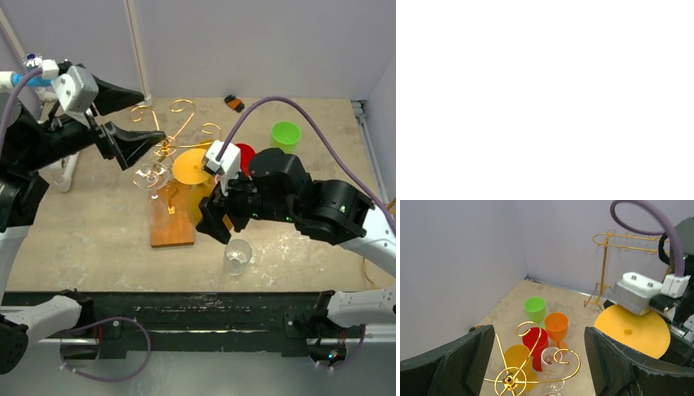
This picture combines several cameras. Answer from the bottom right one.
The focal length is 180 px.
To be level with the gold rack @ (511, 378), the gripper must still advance 0.017 meters.
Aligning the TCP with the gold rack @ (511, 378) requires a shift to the left.
